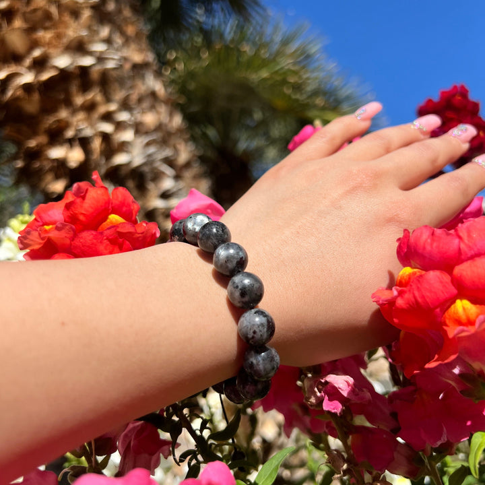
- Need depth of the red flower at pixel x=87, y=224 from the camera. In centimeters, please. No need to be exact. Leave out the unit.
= 28
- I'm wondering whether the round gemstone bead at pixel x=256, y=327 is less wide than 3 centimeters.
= yep
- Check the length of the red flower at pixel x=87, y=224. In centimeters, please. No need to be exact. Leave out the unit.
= 5
